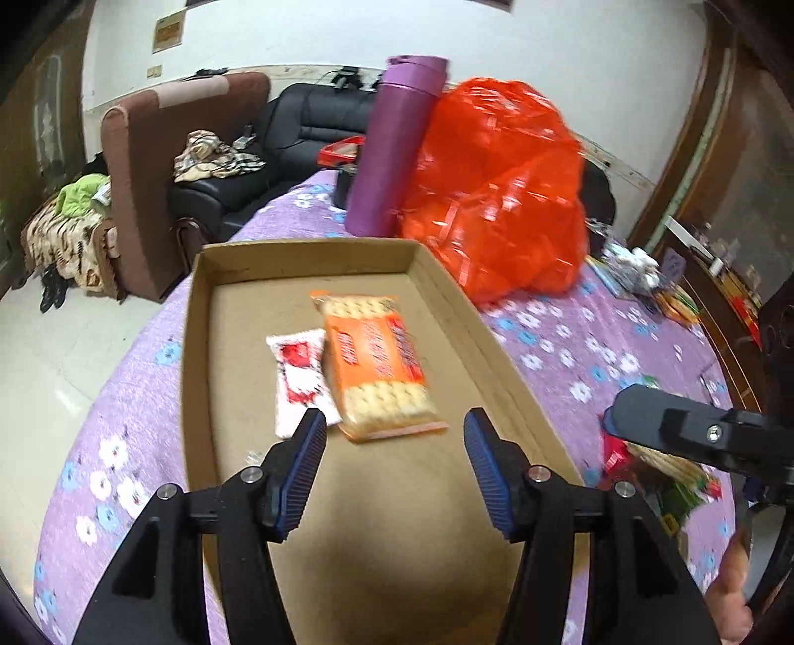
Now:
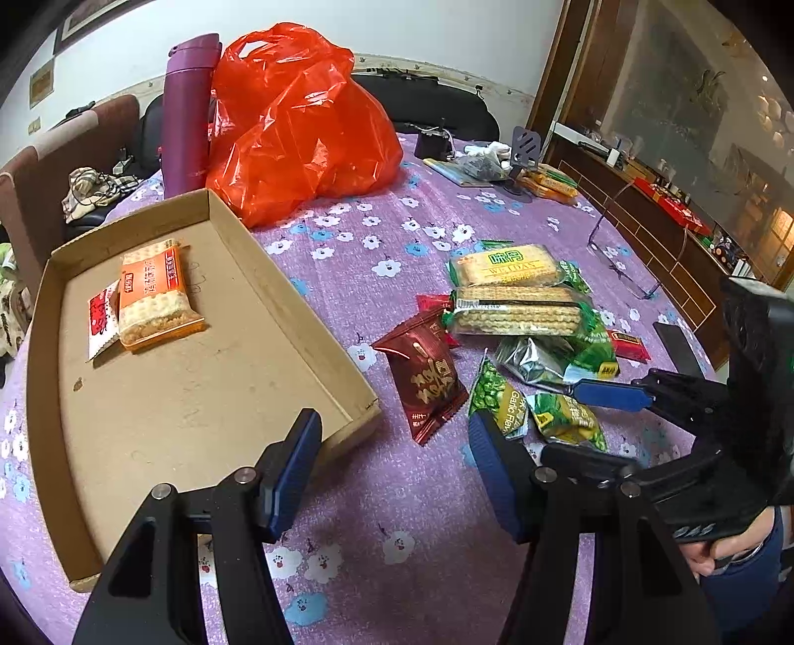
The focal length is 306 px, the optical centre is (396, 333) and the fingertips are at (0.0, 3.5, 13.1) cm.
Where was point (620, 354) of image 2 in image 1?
[705, 491]
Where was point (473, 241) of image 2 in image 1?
[637, 375]
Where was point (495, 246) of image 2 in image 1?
[651, 383]
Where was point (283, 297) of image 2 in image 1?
[530, 423]
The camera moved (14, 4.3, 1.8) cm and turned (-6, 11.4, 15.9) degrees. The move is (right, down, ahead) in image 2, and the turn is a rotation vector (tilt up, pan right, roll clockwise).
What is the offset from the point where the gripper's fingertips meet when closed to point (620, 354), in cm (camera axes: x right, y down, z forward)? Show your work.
Match in image 1: (705, 491)
Lens distortion: too large to triangulate
Depth ≈ 25.1 cm
Right of the camera ≈ 22.9 cm
Down from the camera ≈ 2.1 cm
From the fingertips = (right, down, depth) − fingertips = (22.9, 2.1, 25.1) − (0.0, 3.5, 13.1) = (22.9, -1.4, 12.0) cm
Between the fingers? no
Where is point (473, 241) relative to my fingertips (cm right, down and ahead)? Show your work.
Match in image 1: (637, 375)
Lens distortion: too large to triangulate
Depth ≈ 30.4 cm
Right of the camera ≈ 8.1 cm
Down from the camera ≈ -9.7 cm
From the fingertips = (right, down, depth) − fingertips = (8.1, -9.7, 30.4) − (0.0, 3.5, 13.1) = (8.1, -13.2, 17.3) cm
Between the fingers? no
